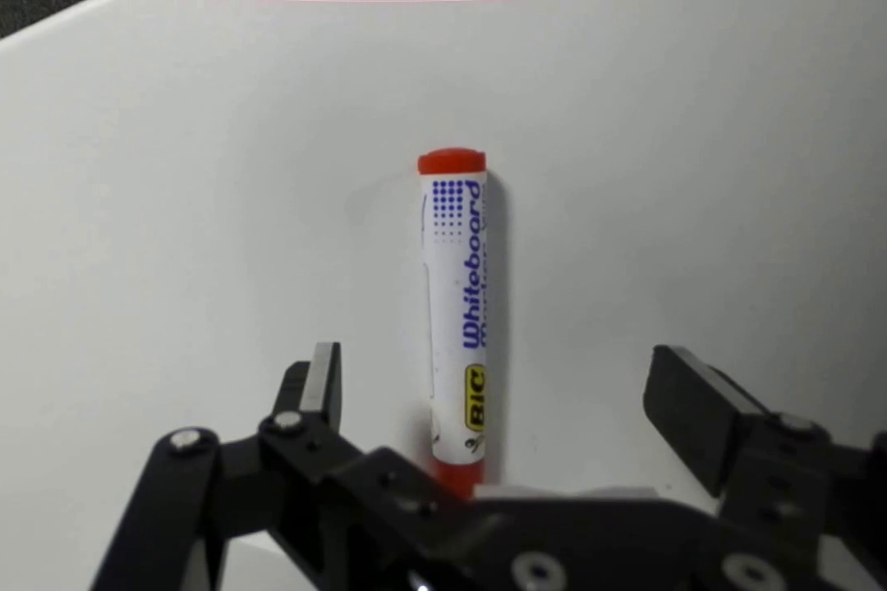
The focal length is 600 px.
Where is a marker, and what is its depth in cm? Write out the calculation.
Position in the image: (454, 303)
Edges: (429, 324), (486, 321)
Size in pixels = sqrt((486 - 429)**2 + (324 - 321)**2) = 57 px
True size ~ 1.7 cm
Depth = focal length * true size / size in pixels = 600 * 1.7 / 57 = 17.9 cm
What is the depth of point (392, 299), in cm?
20.1
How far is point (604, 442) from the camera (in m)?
0.208
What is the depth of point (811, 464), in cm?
10.5
